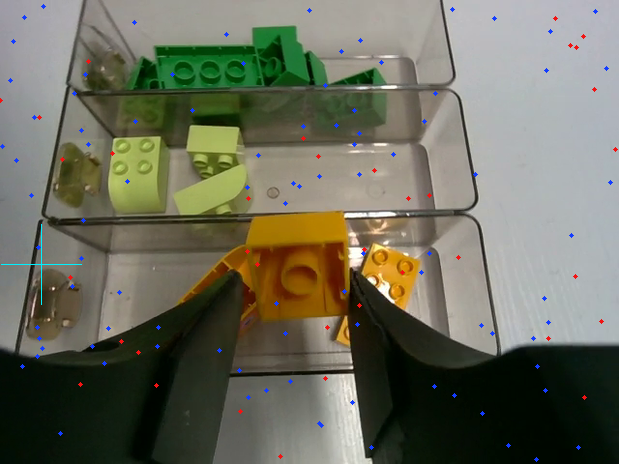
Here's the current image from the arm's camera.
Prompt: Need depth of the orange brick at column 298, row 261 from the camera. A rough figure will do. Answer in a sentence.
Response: The depth is 12 cm.

